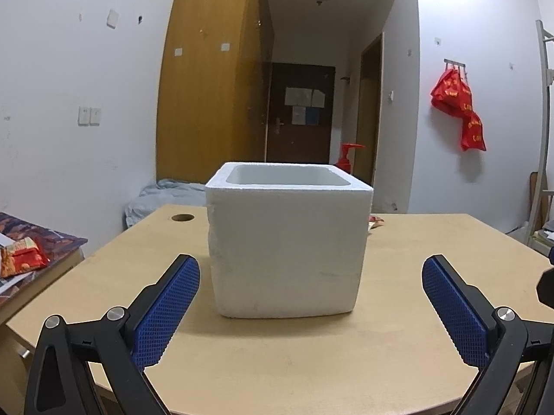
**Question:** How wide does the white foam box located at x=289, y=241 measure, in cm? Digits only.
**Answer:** 16.9

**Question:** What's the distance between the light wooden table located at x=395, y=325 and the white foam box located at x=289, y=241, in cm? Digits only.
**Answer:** 16.8

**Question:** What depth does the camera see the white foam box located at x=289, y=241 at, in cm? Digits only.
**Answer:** 26.7

